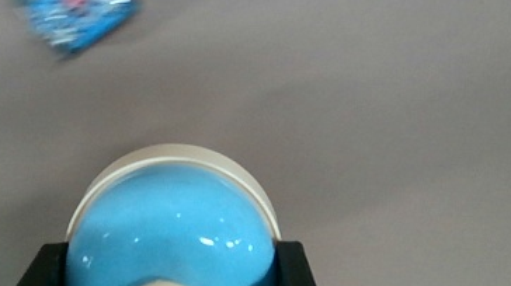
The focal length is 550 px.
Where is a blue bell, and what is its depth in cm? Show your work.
Location: (169, 269)
Endpoints: (66, 267), (274, 267)
Size in the image = 274 − 66 = 208 px
Actual size ≈ 5.2 cm
Distance from the camera = focal length × actual size / size in the image = 550 × 5.2 / 208 = 13.8 cm
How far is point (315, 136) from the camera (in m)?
0.229
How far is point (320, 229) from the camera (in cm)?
23.6
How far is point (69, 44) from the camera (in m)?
0.189
